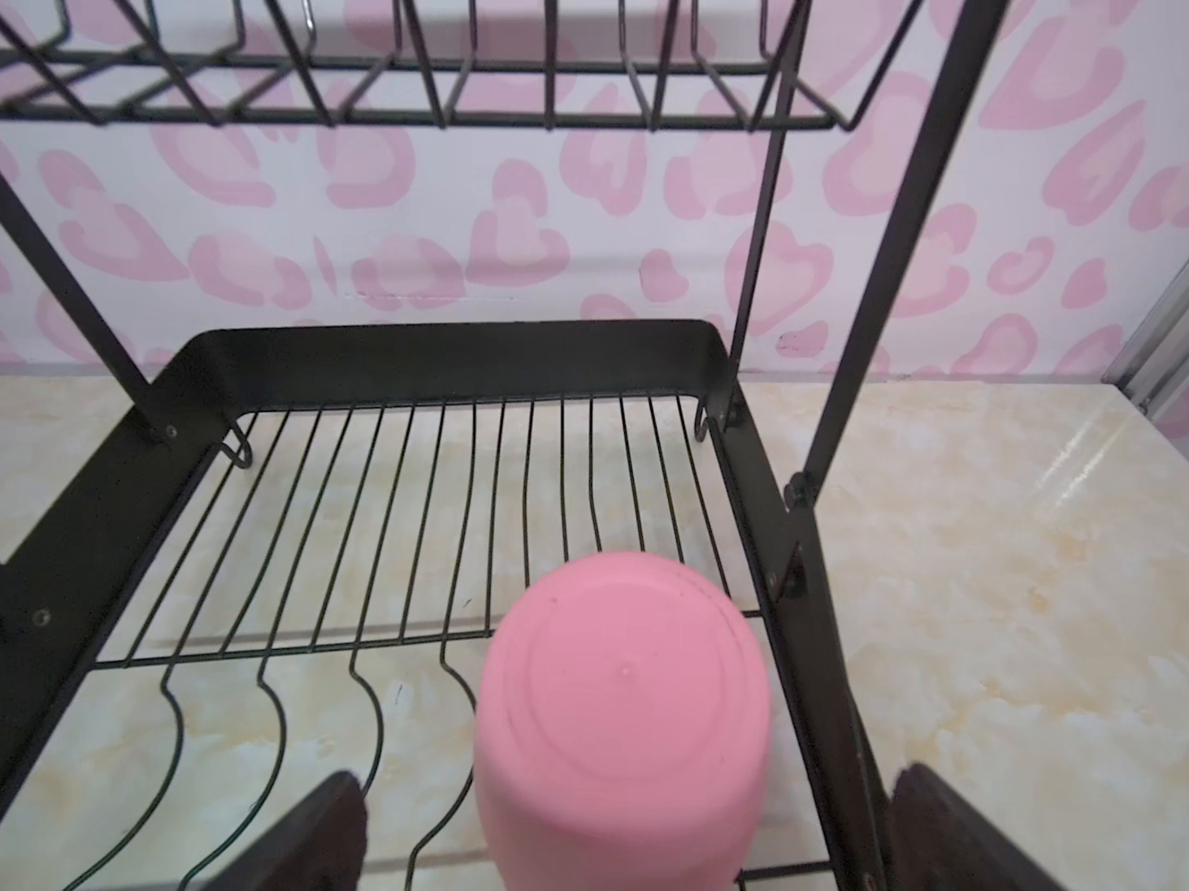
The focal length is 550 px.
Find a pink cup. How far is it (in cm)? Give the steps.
Position in the image: (625, 681)
Edges: (475, 755), (765, 769)
Span in pixels = sqrt((765 - 475)^2 + (769 - 755)^2) = 290 px
Physical span ≈ 5.5 cm
Depth = focal length * physical span / span in pixels = 550 * 5.5 / 290 = 10.4 cm
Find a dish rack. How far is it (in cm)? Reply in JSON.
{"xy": [365, 414], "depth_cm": 33.8}
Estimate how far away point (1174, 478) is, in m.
0.34
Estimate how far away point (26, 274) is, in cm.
36.8
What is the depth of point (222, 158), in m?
0.32
